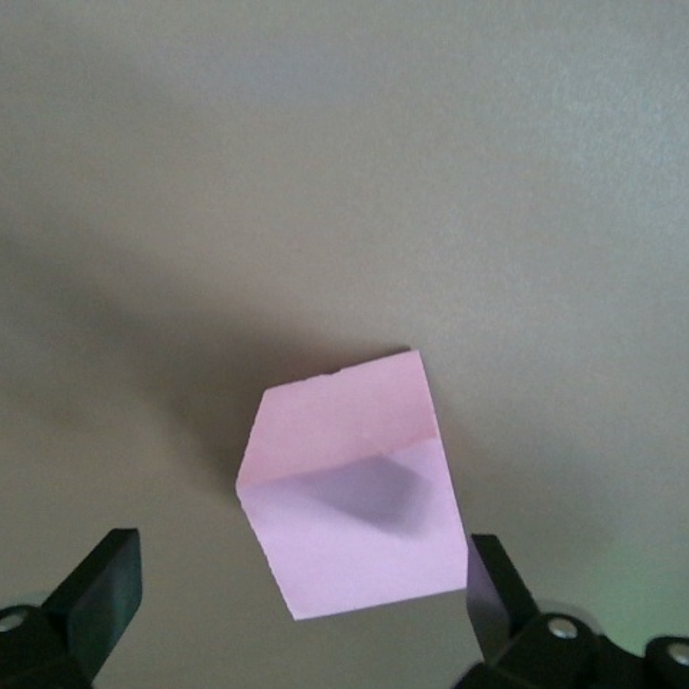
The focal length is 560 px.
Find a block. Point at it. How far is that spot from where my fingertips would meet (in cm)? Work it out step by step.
Where the fingertips would meet: pixel (305, 561), depth ≈ 16.4 cm
Block: pixel (343, 480), depth ≈ 16.0 cm
Forward = object depth - fingertip depth = 16.0 - 16.4 = -0.4 cm
Right of the fingertips ≈ 1.1 cm
Down from the fingertips ≈ -2.5 cm
Total distance = √(forward² + right² + down²) = √((-0.4)² + 1.1² + (-2.5)²) = 2.8 cm
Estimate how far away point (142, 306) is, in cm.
21.1
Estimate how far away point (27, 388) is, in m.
0.23
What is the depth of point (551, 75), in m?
0.18
